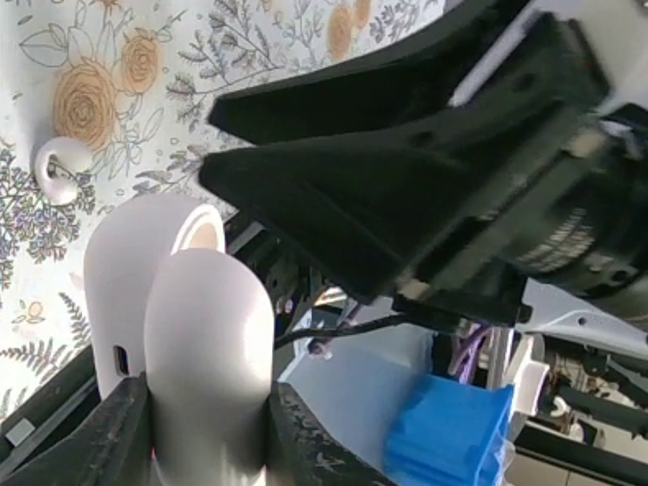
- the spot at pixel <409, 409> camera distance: 89.3 centimetres
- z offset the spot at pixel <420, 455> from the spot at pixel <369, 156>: 59.6 centimetres
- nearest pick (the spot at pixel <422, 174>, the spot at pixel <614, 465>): the spot at pixel <422, 174>
